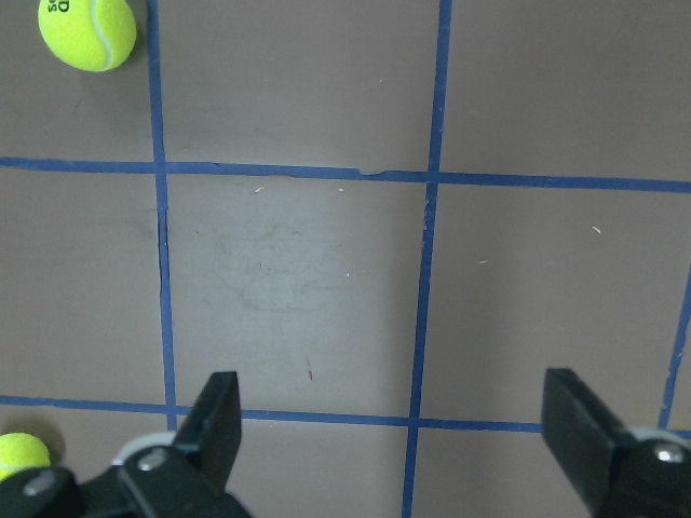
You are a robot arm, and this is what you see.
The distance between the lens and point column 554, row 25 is 403 millimetres.
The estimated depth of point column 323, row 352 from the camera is 475 millimetres.
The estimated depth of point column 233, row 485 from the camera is 512 millimetres.
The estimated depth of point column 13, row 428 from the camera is 503 millimetres.
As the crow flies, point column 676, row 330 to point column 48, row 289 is 580 millimetres.
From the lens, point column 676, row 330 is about 461 millimetres away.
